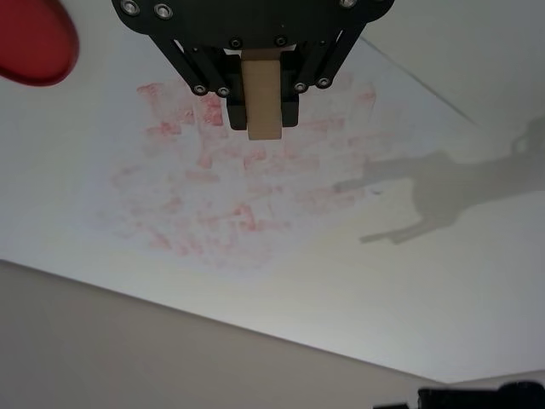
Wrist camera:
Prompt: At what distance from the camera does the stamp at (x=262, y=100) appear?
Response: ~15.5 centimeters.

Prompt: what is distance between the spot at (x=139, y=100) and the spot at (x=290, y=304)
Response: ~32.7 centimeters.

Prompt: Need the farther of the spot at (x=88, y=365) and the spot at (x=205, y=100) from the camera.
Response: The spot at (x=88, y=365).

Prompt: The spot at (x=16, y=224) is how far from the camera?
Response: ~33.6 centimeters.

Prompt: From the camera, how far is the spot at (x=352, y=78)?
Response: ~19.7 centimeters.

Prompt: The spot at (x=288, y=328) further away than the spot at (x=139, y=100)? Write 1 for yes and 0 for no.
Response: 1

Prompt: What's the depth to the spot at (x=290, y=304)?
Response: ~44.8 centimeters.

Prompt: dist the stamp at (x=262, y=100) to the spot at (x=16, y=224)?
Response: ~31.9 centimeters.

